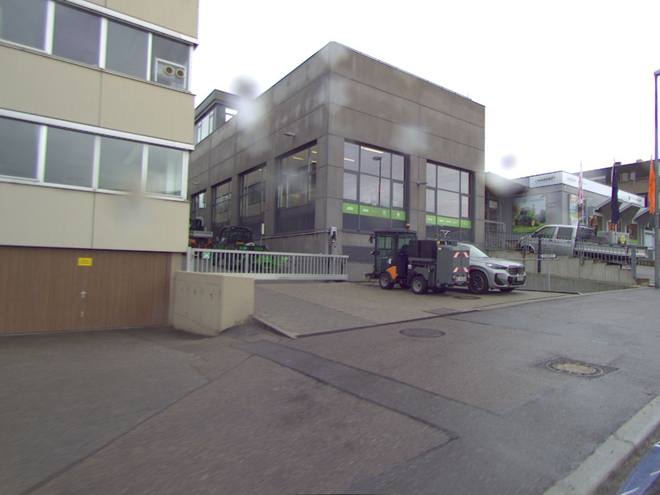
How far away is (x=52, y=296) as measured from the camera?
35.4 feet

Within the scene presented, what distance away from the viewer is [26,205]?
10.4 meters

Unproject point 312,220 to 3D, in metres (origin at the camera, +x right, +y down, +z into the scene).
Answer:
(-0.71, -1.08, 16.74)

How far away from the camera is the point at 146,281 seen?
39.5 ft

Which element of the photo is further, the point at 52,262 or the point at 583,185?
the point at 583,185

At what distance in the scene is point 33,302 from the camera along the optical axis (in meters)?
10.6

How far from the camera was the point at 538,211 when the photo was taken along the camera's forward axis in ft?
94.6

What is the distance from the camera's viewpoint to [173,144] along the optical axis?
12.4m

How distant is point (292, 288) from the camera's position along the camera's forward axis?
12.6 meters

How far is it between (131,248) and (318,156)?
24.9ft

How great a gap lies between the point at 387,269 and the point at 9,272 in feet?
34.0

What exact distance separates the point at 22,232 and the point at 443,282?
36.6ft

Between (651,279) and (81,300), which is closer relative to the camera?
(81,300)

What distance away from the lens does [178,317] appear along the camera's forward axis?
10.6 m

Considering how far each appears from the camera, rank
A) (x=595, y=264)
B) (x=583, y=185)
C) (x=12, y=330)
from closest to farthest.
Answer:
(x=12, y=330) < (x=595, y=264) < (x=583, y=185)

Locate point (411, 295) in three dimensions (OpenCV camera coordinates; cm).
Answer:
(239, 134, 1189)

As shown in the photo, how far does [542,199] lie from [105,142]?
26968mm

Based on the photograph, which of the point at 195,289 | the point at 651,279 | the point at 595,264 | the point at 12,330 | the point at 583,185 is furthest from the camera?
the point at 583,185

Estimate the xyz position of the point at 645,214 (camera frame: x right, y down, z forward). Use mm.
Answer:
(27711, -2756, 35241)

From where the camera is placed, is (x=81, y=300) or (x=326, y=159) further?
(x=326, y=159)

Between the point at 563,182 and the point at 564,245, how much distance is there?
11.2m

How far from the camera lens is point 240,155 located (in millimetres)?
22870

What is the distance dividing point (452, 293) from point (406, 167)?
7.61 meters
